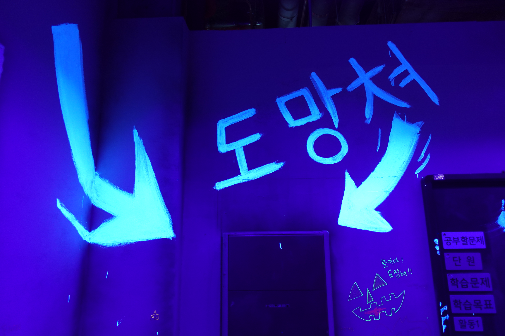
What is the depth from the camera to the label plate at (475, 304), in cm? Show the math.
Edges: (450, 304), (494, 304)
True size parallel to the image plane ≈ 22.3 cm
Size in the image = 494 - 450 = 44 px
Focal length ≈ 340 px
Distance from the camera = focal length * true size / size in the image = 340 * 22.3 / 44 = 172.3 cm
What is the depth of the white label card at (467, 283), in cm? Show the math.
Edges: (447, 282), (491, 282)
True size parallel to the image plane ≈ 22.3 cm
Size in the image = 491 - 447 = 44 px
Distance from the camera = focal length * true size / size in the image = 340 * 22.3 / 44 = 172.3 cm
